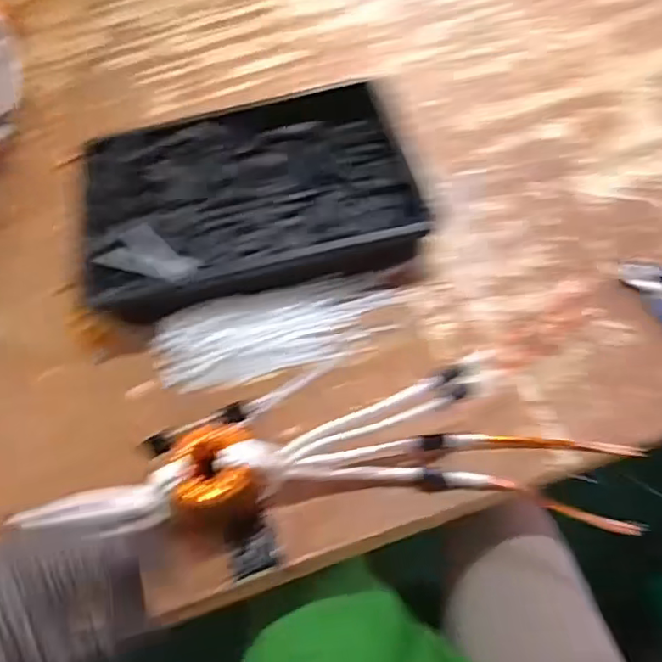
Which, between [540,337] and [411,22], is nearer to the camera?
[540,337]

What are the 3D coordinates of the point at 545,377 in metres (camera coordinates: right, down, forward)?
(0.204, 0.045, 0.573)

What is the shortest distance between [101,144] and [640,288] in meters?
0.597

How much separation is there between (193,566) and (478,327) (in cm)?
34.6

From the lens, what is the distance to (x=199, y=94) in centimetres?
84.9

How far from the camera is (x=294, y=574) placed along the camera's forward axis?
0.510 m

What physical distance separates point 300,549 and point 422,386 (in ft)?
0.580

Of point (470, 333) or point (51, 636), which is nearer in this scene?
point (51, 636)

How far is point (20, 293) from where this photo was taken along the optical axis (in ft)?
2.138

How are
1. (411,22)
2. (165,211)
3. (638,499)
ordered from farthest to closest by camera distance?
1. (638,499)
2. (411,22)
3. (165,211)

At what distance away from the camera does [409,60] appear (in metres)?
0.840

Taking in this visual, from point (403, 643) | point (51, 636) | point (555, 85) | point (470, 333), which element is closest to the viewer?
point (51, 636)

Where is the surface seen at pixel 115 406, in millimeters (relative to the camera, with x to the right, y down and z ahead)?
(-210, 74, 585)

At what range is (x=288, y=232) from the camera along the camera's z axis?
64.9 cm

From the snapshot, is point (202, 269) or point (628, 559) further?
point (628, 559)

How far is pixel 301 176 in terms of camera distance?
68.5 cm

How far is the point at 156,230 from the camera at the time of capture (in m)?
0.656

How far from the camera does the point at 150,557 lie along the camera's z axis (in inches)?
18.31

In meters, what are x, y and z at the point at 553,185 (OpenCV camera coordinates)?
(0.250, -0.163, 0.686)

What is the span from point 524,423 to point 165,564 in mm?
338

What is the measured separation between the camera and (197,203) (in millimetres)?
678

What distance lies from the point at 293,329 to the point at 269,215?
13.3 cm

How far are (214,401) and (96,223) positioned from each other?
0.777 feet
